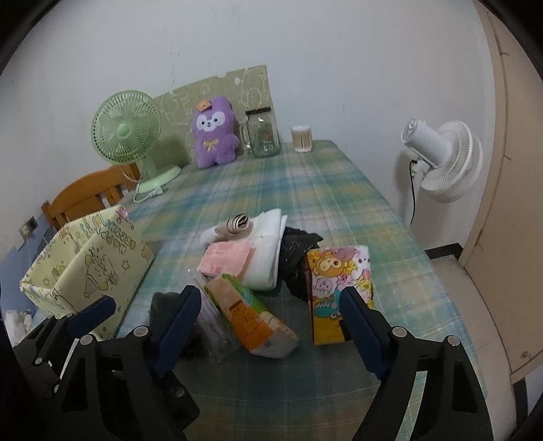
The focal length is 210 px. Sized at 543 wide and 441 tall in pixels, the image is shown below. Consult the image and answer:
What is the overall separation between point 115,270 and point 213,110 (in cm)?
53.3

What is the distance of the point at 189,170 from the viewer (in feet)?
2.033

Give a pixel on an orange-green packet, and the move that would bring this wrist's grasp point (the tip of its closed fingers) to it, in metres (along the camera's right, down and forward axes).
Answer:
[251, 319], offset (-0.013, 0.018, -0.004)

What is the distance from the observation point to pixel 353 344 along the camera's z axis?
0.473 feet

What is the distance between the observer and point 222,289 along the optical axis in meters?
0.149

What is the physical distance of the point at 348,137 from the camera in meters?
0.620

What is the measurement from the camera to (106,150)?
1.373ft

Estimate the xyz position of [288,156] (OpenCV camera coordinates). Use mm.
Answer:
(49, -206, 533)

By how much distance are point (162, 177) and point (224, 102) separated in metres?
0.302

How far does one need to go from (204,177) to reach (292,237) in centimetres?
39.9

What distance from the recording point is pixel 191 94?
21.22 inches

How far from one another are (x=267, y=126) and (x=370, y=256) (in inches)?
17.77

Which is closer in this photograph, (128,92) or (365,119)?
(128,92)

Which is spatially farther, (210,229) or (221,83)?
(221,83)

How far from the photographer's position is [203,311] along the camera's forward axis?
0.579ft

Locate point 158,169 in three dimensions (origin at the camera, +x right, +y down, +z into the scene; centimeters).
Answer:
(-42.7, -24.7, 69.4)

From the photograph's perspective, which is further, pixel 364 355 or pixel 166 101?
pixel 166 101

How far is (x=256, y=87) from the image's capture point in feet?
1.748
